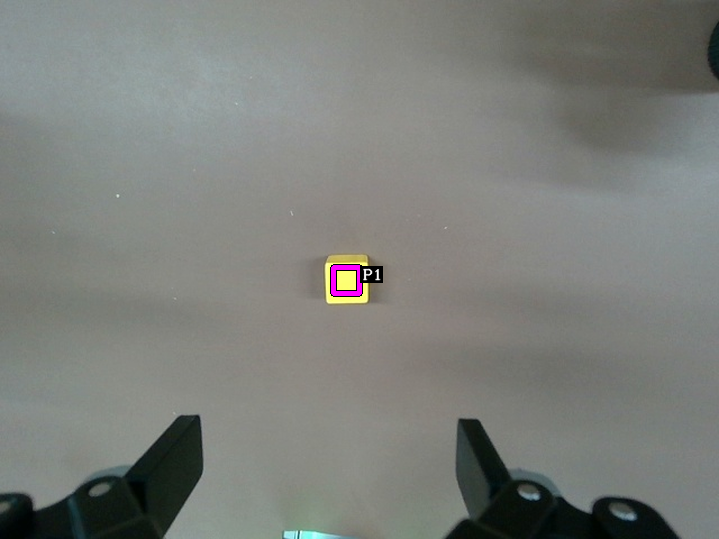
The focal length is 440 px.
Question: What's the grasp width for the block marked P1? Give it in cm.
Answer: ~5.1 cm

